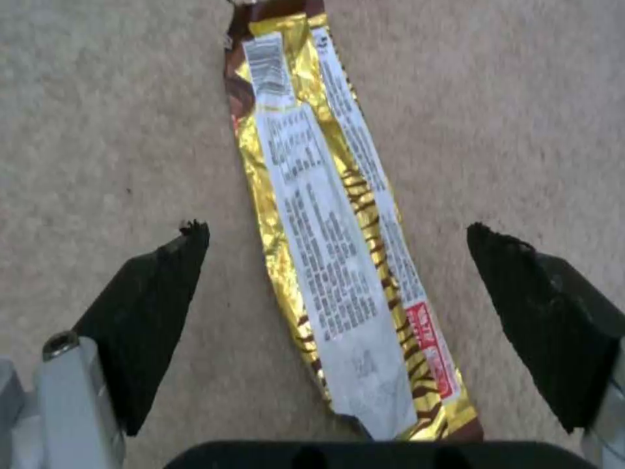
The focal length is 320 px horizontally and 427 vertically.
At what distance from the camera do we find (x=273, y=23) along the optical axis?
18.7 centimetres

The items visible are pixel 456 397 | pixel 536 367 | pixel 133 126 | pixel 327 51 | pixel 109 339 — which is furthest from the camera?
pixel 327 51

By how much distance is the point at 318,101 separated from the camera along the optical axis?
170 mm

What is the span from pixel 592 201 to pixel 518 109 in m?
0.058

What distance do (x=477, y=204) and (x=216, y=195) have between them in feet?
0.447

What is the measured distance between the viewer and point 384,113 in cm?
18.2

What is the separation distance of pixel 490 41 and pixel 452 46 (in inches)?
1.23

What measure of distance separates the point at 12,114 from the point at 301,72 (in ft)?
0.465

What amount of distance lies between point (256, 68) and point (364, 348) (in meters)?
0.122

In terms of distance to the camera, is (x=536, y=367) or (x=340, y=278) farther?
(x=340, y=278)

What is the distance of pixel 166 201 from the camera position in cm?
14.6

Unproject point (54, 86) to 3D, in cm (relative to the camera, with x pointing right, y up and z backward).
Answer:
(-13.1, 5.6, -15.8)

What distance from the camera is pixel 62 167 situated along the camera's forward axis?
0.476ft

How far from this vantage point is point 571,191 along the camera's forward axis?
0.182m

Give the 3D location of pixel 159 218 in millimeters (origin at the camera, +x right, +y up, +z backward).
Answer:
(-70, 6, -143)

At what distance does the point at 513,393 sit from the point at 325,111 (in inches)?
5.31

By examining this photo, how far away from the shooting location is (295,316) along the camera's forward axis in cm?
12.8

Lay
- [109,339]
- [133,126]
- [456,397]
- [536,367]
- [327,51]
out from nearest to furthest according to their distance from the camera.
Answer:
[109,339] < [536,367] < [456,397] < [133,126] < [327,51]

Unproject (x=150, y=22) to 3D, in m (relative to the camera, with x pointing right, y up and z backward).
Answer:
(-0.094, 0.092, -0.180)

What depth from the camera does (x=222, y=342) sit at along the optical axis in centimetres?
13.0

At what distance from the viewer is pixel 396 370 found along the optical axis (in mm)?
127

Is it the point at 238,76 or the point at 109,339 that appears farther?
the point at 238,76

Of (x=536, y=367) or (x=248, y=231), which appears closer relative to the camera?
(x=536, y=367)
